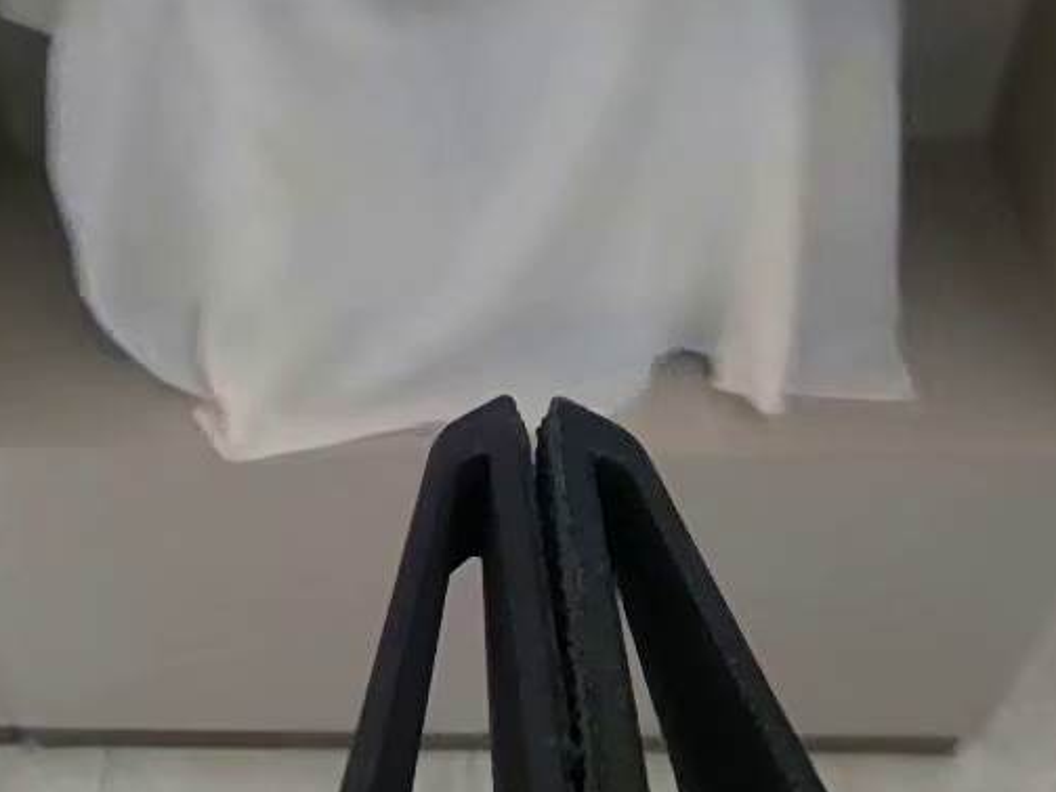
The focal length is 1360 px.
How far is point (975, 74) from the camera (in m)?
1.077
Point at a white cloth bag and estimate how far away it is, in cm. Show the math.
Position in the image: (475, 143)
Edges: (52, 175), (900, 147)
Span in the image = sqrt((900 - 52)**2 + (175 - 147)**2) = 848 px
Physical span ~ 53.7 cm
Depth = focal length * physical span / span in the image = 1360 * 53.7 / 848 = 86.1 cm
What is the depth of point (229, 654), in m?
1.120
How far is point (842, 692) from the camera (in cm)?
113.6
